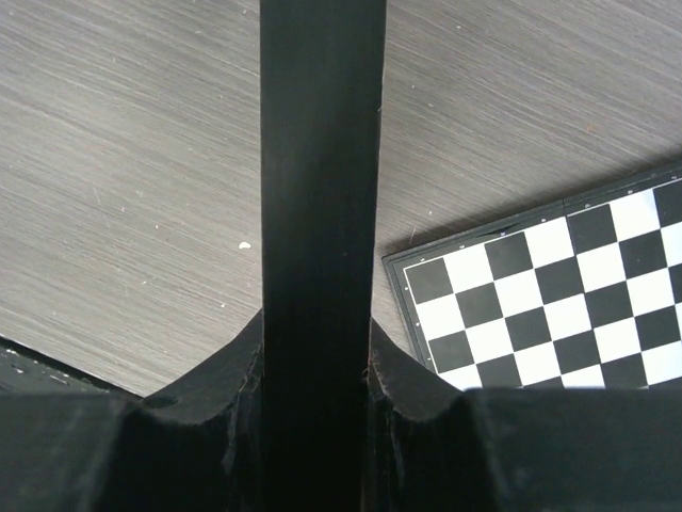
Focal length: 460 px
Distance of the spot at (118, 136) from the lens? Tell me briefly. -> About 40.2 cm from the camera.
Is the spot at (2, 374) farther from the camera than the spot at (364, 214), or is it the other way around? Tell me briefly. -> The spot at (2, 374) is more distant.
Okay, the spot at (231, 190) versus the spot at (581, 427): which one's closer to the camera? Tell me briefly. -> The spot at (581, 427), it seems.
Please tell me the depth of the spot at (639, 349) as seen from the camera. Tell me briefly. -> Estimated at 42.2 cm.
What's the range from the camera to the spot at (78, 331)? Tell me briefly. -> Looks like 44.6 cm.
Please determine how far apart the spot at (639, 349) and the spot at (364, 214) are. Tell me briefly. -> Estimated: 42.9 cm.
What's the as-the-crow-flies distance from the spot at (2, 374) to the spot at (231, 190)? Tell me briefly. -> Roughly 31.2 cm.
